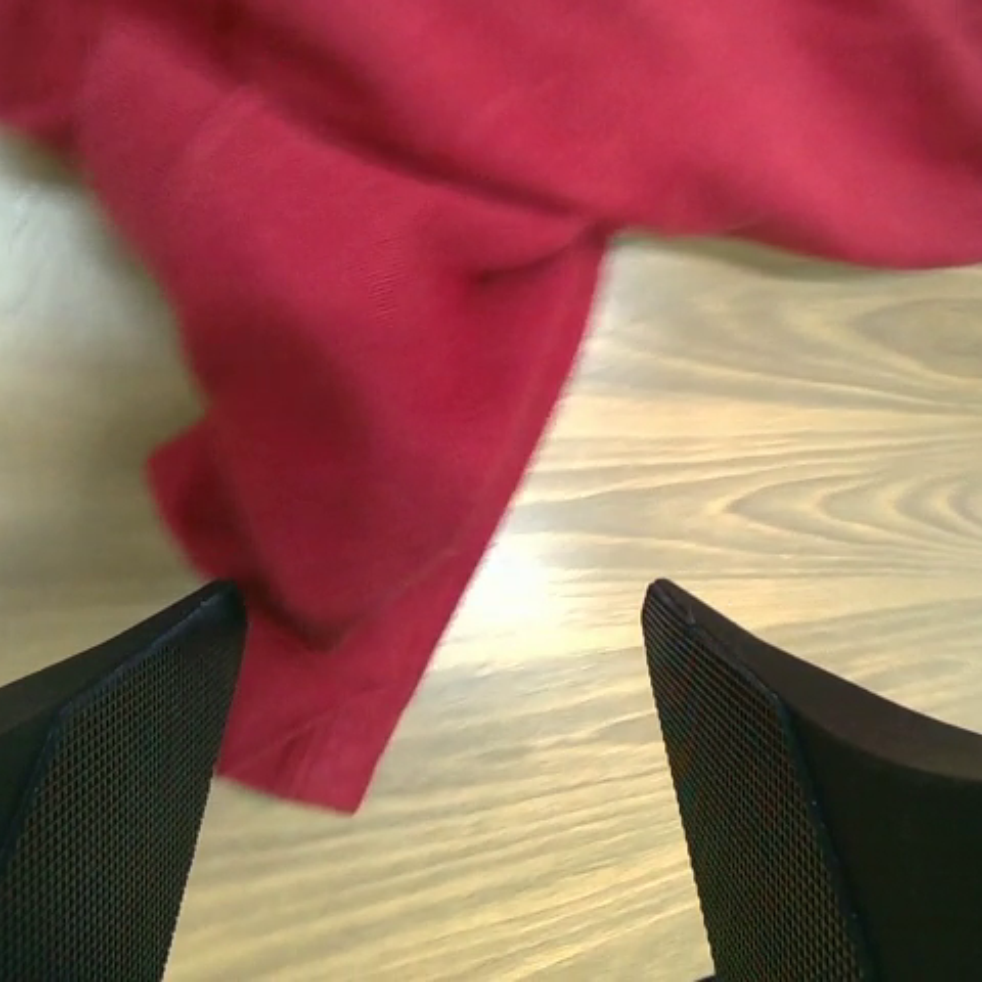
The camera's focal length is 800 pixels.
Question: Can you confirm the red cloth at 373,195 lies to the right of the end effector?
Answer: no

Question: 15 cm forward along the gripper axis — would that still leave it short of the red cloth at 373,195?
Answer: no

